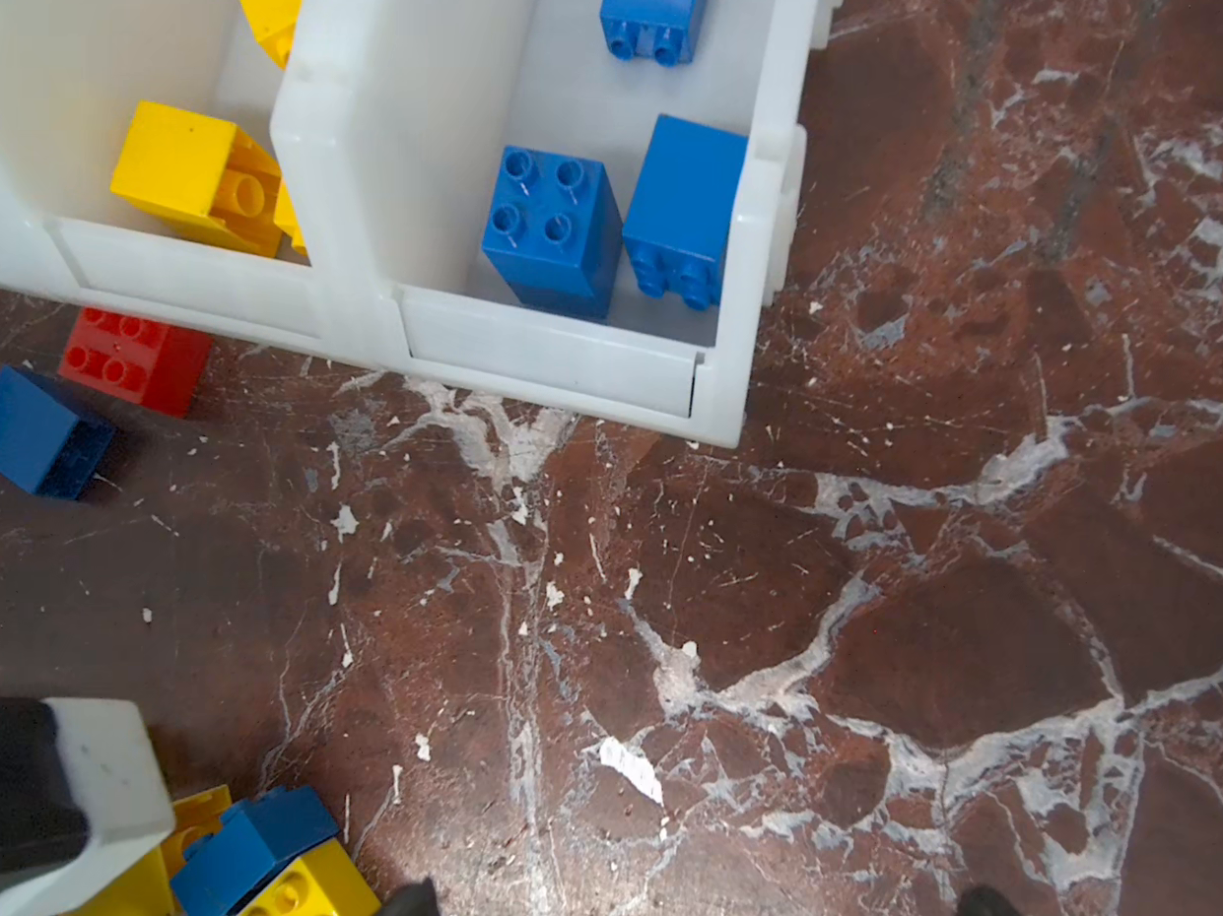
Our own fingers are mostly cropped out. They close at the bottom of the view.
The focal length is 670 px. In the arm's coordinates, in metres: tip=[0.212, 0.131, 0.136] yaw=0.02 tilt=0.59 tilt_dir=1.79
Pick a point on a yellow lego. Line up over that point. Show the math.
Yellow lego: at (307, 915)
Spot straight below the gripper: (731, 741)
Gap right in the image ≈ -0.134 m
Gap up in the image ≈ -0.049 m
Image right, in the arm's axes = (cos(yaw), sin(yaw)) = (cos(0.02), sin(0.02)) = (1.000, 0.020)
Image up, in the arm's axes = (-sin(yaw), cos(yaw)) = (-0.020, 1.000)
Move = gap right · image right + gap up · image up = -0.134 · (1.000, 0.020) + (-0.049) · (-0.020, 1.000) = (-0.133, -0.052) m
Goal = tip + move = (0.212, 0.131) + (-0.133, -0.052) = (0.079, 0.079) m
Length of the move = √((-0.133)² + (-0.052)²) = 0.143 m
Lined up before the move (within 0.02 m)? 0.143 ≥ 0.02, so no
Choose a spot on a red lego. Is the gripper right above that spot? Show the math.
Red lego: at (130, 357)
Spot straight below the gripper: (731, 741)
Gap right in the image ≈ -0.213 m
Gap up in the image ≈ 0.126 m
Image right, in the arm's axes = (cos(yaw), sin(yaw)) = (cos(0.02), sin(0.02)) = (1.000, 0.020)
Image up, in the arm's axes = (-sin(yaw), cos(yaw)) = (-0.020, 1.000)
Move = gap right · image right + gap up · image up = -0.213 · (1.000, 0.020) + 0.126 · (-0.020, 1.000) = (-0.216, 0.122) m
Goal = tip + move = (0.212, 0.131) + (-0.216, 0.122) = (-0.004, 0.253) m
Length of the move = √((-0.216)² + 0.122²) = 0.248 m
Lined up (within 0.02 m)? 0.248 ≥ 0.02, so no
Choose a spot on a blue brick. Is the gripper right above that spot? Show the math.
Blue brick: at (37, 435)
Spot straight below the gripper: (731, 741)
Gap right in the image ≈ -0.251 m
Gap up in the image ≈ 0.101 m
Image right, in the arm's axes = (cos(yaw), sin(yaw)) = (cos(0.02), sin(0.02)) = (1.000, 0.020)
Image up, in the arm's axes = (-sin(yaw), cos(yaw)) = (-0.020, 1.000)
Move = gap right · image right + gap up · image up = -0.251 · (1.000, 0.020) + 0.101 · (-0.020, 1.000) = (-0.253, 0.096) m
Goal = tip + move = (0.212, 0.131) + (-0.253, 0.096) = (-0.041, 0.227) m
Length of the move = √((-0.253)² + 0.096²) = 0.271 m
Lined up (within 0.02 m)? 0.271 ≥ 0.02, so no
